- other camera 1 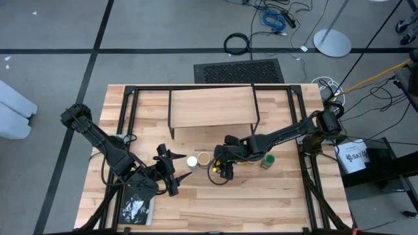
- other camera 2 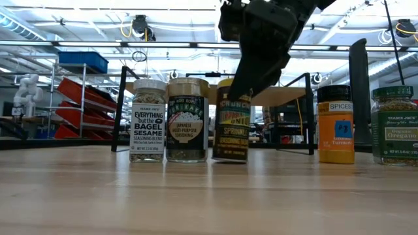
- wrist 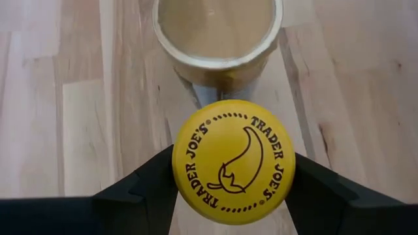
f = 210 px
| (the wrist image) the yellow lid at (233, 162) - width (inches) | 1.8 |
